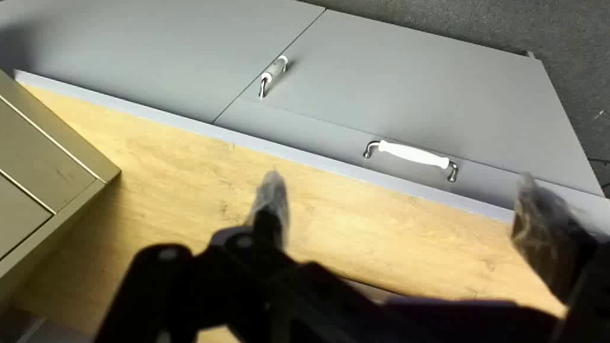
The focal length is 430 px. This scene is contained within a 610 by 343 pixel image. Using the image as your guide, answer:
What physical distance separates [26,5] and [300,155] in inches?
26.45

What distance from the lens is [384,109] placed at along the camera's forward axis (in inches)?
29.14

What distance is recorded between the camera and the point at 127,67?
710 mm

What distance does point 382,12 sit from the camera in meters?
1.213

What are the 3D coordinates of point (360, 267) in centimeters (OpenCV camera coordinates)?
(8.0, 13.6, 61.8)

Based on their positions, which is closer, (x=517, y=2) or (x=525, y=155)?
(x=525, y=155)

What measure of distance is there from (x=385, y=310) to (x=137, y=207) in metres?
0.652

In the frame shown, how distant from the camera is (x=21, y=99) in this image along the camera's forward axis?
59.5cm

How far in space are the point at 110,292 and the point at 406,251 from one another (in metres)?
0.556

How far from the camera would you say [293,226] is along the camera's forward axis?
61.0 cm

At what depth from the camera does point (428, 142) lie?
0.671m

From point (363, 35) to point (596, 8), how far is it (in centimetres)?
59.6

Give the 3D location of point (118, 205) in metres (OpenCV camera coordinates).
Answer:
(-0.292, 0.053, 0.684)

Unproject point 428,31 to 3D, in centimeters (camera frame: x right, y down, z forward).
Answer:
(34.6, -39.5, 120.7)

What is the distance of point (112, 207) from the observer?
0.686m

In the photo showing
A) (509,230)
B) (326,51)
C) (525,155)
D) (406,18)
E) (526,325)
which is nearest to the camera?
(526,325)

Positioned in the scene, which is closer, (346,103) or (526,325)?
(526,325)

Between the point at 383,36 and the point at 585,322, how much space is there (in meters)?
1.050

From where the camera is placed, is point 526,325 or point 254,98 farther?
point 254,98

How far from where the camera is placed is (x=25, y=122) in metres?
0.590

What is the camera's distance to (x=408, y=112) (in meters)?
0.743

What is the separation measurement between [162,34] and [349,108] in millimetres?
407

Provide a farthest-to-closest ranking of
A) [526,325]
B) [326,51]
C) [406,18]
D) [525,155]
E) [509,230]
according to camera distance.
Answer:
[406,18], [326,51], [525,155], [509,230], [526,325]
